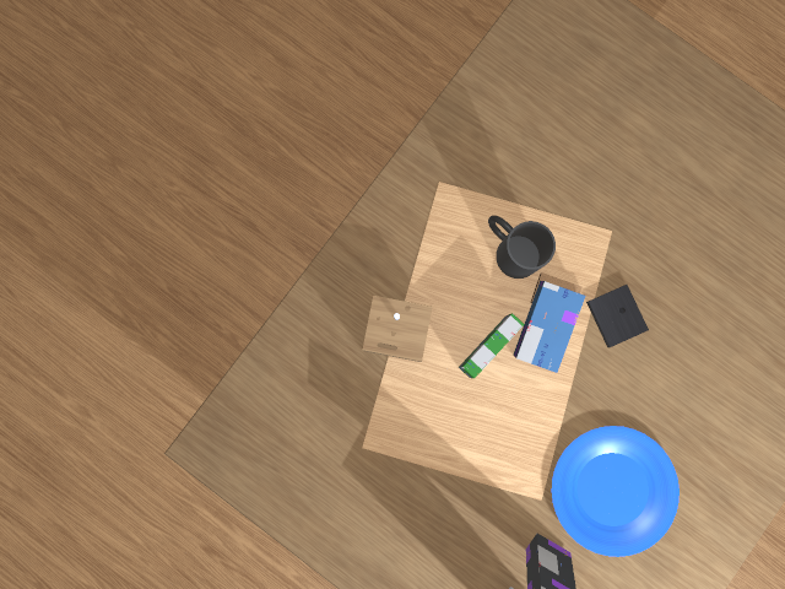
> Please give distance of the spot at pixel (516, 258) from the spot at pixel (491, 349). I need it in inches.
About 6.3 inches.
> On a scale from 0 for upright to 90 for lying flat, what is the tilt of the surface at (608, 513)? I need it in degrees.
About 90°.
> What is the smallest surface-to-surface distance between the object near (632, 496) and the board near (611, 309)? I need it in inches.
About 4.5 inches.
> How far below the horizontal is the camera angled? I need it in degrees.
About 84°.
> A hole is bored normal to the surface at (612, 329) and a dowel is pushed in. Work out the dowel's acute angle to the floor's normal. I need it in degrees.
About 0°.
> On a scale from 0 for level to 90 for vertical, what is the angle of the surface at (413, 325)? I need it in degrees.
About 0°.
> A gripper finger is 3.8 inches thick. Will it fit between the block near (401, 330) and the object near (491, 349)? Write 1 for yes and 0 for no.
0
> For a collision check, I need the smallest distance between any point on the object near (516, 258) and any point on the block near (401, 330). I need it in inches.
About 4.9 inches.
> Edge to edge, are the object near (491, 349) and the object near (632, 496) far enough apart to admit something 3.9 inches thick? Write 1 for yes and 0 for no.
1
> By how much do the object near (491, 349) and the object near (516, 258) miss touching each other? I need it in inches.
About 2.3 inches.
